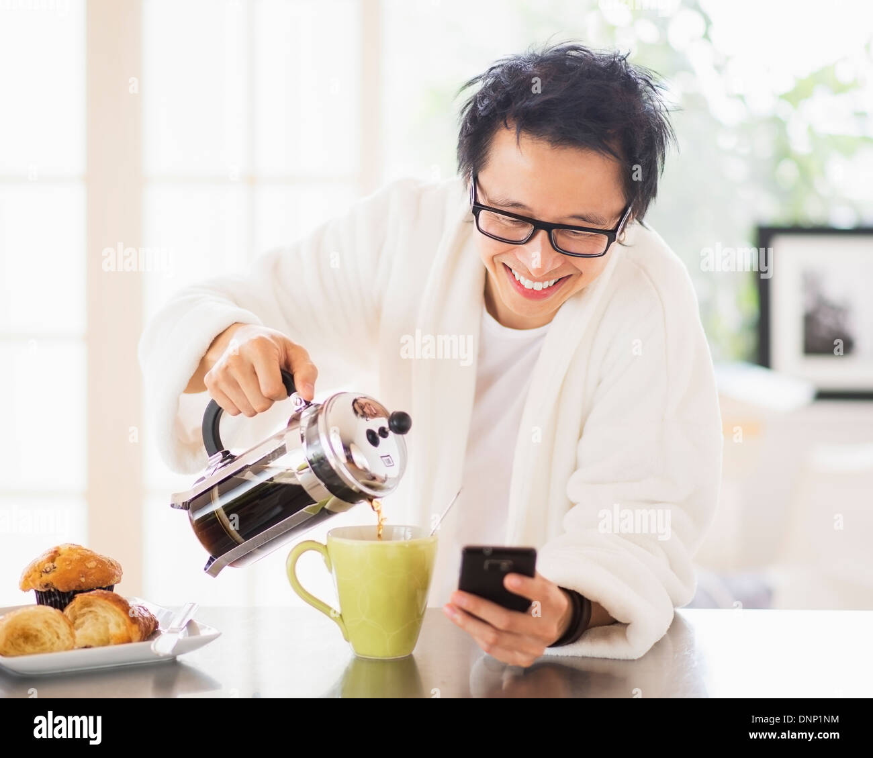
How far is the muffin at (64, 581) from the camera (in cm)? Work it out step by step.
Endpoints: (25, 591), (111, 558)
True size ~ 10.0 cm
Size in the image = sqrt((111 - 25)**2 + (591 - 558)**2) = 92 px
Focal length ~ 890 px
Depth = focal length * true size / size in the image = 890 * 10.0 / 92 = 96.7 cm
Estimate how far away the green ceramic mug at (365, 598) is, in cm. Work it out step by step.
Endpoints: (286, 572), (433, 572)
True size ~ 15.6 cm
Size in the image = 433 - 286 = 147 px
Depth = focal length * true size / size in the image = 890 * 15.6 / 147 = 94.4 cm
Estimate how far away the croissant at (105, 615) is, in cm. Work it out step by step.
Endpoints: (68, 622), (151, 612)
True size ~ 8.6 cm
Size in the image = sqrt((151 - 68)**2 + (622 - 612)**2) = 84 px
Depth = focal length * true size / size in the image = 890 * 8.6 / 84 = 91.1 cm
